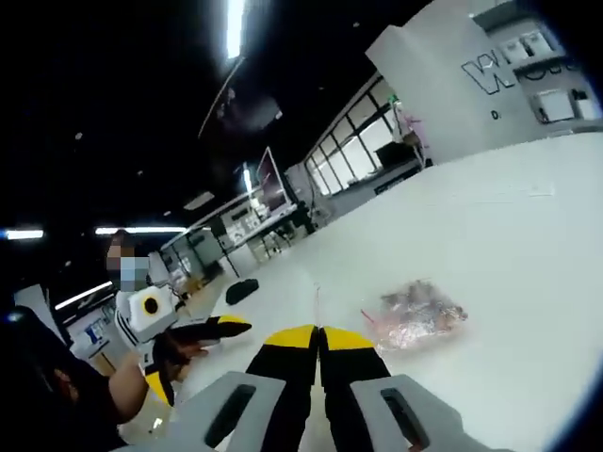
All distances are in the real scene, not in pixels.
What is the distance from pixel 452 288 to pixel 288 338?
0.161 m

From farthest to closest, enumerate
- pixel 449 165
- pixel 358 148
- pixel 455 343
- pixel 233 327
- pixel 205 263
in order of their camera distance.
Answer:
1. pixel 205 263
2. pixel 358 148
3. pixel 449 165
4. pixel 233 327
5. pixel 455 343

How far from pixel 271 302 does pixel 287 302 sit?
2.01 inches

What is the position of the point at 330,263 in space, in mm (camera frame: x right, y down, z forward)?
(36, 58, 416)

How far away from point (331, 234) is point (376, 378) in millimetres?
617

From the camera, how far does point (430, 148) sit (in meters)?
2.292

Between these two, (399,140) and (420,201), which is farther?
(399,140)

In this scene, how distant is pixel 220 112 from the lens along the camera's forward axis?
705 millimetres

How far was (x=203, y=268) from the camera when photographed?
4971 millimetres

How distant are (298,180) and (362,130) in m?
2.135

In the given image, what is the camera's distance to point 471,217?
25.0cm

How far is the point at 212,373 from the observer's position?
8.19 inches

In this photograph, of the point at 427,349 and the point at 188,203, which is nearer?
the point at 427,349

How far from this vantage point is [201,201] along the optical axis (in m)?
4.614

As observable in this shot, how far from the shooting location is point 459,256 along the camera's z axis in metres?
0.191

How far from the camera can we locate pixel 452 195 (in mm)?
391

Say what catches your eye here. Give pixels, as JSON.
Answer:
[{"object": "white table", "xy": [510, 226]}]

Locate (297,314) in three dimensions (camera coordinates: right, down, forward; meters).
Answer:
(-0.023, 0.116, 0.280)
